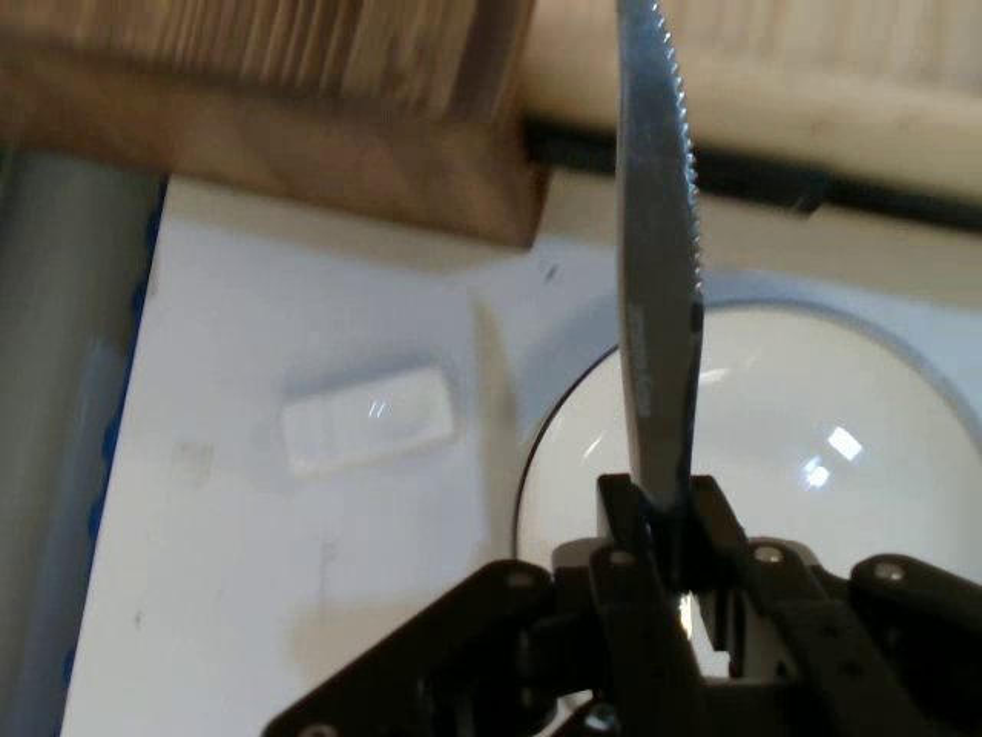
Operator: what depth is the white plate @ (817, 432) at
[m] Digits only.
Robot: 0.38
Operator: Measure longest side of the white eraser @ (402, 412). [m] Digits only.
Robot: 0.07
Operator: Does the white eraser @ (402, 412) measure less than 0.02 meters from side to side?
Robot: no
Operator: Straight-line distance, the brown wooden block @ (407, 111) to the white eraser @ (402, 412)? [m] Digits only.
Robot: 0.14
